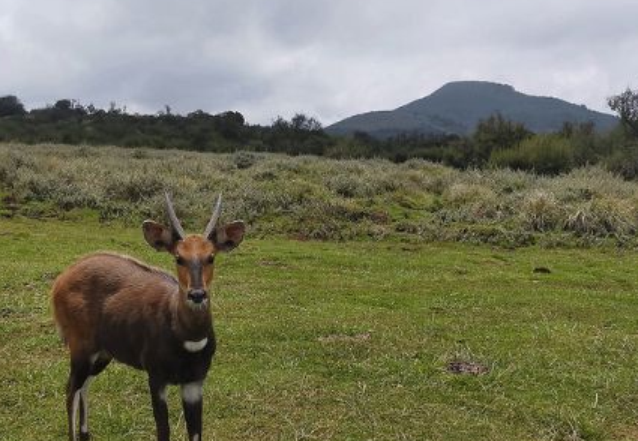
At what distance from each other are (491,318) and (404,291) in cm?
244

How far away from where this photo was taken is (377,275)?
54.5 ft

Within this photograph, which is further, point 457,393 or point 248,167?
point 248,167

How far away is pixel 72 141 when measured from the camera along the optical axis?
61.3 metres

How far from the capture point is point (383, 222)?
24.3 meters

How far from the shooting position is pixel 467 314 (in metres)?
12.9

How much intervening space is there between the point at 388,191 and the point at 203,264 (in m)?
24.1

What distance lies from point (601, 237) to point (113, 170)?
1936 cm

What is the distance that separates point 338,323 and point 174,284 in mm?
5502

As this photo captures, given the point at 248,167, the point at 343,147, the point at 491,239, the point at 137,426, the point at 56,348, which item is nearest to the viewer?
the point at 137,426

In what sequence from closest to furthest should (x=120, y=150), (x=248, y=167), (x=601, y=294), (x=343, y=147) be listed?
(x=601, y=294) → (x=248, y=167) → (x=120, y=150) → (x=343, y=147)

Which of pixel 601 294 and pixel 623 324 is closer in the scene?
pixel 623 324

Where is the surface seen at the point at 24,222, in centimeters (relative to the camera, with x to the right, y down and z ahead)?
(-943, 6, 2270)

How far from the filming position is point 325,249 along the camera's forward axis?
20.1 m

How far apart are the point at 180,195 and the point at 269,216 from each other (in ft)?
13.1

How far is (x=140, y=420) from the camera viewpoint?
25.7ft

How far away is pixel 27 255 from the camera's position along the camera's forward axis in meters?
16.8

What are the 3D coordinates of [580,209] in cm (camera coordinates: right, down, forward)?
(843, -34, 2385)

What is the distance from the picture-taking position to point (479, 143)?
178ft

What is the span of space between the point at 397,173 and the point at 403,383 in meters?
25.2

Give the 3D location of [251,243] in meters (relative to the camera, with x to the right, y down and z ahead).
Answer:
(-1.95, 0.67, 20.65)

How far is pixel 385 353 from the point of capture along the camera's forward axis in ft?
33.9

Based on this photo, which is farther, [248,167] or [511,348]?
[248,167]
